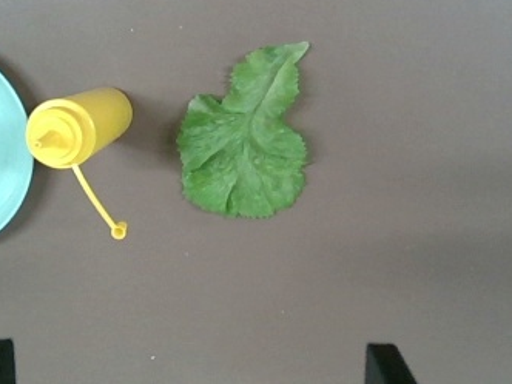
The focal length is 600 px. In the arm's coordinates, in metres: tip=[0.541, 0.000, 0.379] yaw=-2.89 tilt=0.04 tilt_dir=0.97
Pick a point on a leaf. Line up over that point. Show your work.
Leaf: pixel (242, 159)
Where the gripper would land: (231, 147)
Offset right in the image ~ 0.010 m
Offset up in the image ~ -0.012 m
Image right, in the arm's axes = (cos(yaw), sin(yaw)) = (cos(-2.89), sin(-2.89)) = (-0.969, -0.249)
Image up, in the arm's axes = (-sin(yaw), cos(yaw)) = (0.249, -0.969)
Move = offset right * image right + offset up * image up = 0.010 * (-0.969, -0.249) + (-0.012) * (0.249, -0.969) = (-0.013, 0.009) m
New position = tip + move = (0.541, 0.000) + (-0.013, 0.009) = (0.528, 0.009) m
Distance to move = sqrt((-0.013)**2 + 0.009**2) = 0.016 m
Lined up before the move (within 0.02 m)? 0.016 < 0.02, so yes
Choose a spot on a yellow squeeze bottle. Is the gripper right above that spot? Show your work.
Yellow squeeze bottle: pixel (71, 128)
Where the gripper would land: (231, 147)
Offset right in the image ~ -0.099 m
Offset up in the image ~ 0.036 m
Image right, in the arm's axes = (cos(yaw), sin(yaw)) = (cos(-2.89), sin(-2.89)) = (-0.969, -0.249)
Image up, in the arm's axes = (-sin(yaw), cos(yaw)) = (0.249, -0.969)
Move = offset right * image right + offset up * image up = -0.099 * (-0.969, -0.249) + 0.036 * (0.249, -0.969) = (0.105, -0.010) m
New position = tip + move = (0.541, 0.000) + (0.105, -0.010) = (0.646, -0.010) m
Distance to move = sqrt(0.105**2 + (-0.010)**2) = 0.105 m
Lined up (within 0.02 m)? 0.105 >= 0.02, so no
